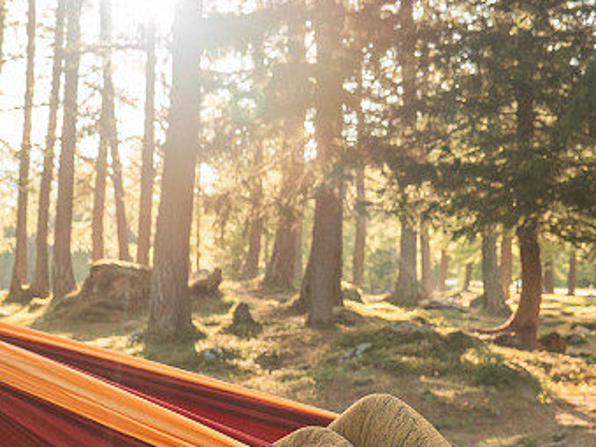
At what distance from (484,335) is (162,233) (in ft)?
14.0

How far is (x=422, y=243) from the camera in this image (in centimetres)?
2315

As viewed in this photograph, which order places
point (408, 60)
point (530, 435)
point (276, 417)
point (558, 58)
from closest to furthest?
point (276, 417), point (530, 435), point (558, 58), point (408, 60)

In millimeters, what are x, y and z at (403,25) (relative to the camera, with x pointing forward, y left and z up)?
(9126, -1129, 2056)

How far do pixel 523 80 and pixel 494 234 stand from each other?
2.84 m

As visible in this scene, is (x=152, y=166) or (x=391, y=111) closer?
(x=391, y=111)

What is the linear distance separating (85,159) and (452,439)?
36.2 feet

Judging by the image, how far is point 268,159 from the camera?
34.8ft

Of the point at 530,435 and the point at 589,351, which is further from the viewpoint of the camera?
the point at 589,351

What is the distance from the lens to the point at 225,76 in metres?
9.70

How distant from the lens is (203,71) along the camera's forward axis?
32.8 feet

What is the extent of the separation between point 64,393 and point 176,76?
25.2ft

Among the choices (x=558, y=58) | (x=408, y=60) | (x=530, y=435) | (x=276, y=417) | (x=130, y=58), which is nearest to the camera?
(x=276, y=417)

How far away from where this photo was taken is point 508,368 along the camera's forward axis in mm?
7327

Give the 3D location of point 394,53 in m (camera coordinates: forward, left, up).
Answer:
(9.26, -1.05, 1.79)

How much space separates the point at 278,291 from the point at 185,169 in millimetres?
5624

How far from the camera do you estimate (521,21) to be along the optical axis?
312 inches

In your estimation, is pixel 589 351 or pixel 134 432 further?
pixel 589 351

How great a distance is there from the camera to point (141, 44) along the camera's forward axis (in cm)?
1125

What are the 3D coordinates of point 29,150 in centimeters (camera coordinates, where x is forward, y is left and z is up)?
(1470, 415, 110)

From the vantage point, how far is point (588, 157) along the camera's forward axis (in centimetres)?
778

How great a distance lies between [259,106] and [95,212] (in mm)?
8062

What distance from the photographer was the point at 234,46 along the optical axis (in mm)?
9343
